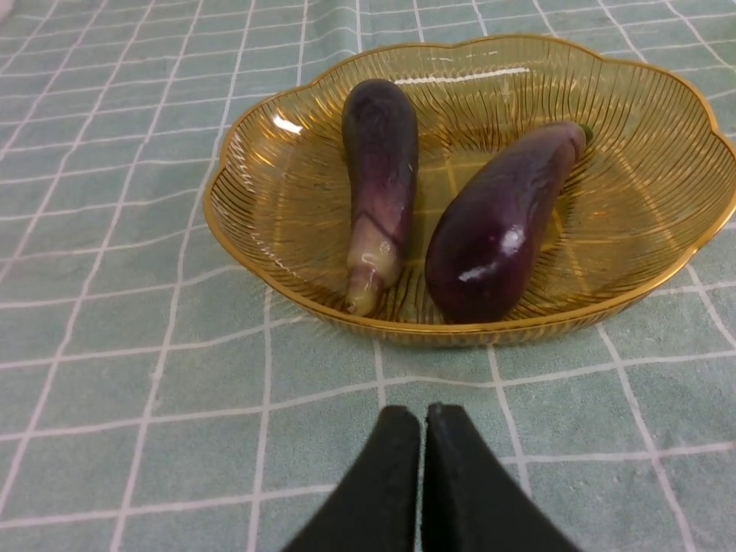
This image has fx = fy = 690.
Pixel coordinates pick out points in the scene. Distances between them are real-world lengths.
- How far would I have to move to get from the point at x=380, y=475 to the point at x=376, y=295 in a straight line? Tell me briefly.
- roughly 20.7 cm
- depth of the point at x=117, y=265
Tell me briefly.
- Maybe 35.6 cm.
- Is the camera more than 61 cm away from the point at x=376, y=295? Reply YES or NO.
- NO.
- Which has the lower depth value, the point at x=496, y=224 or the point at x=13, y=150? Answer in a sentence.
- The point at x=496, y=224 is in front.
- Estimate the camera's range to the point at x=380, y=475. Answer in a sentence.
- I'd estimate 9.0 cm.
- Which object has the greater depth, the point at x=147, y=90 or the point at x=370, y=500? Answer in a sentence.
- The point at x=147, y=90 is the farther one.
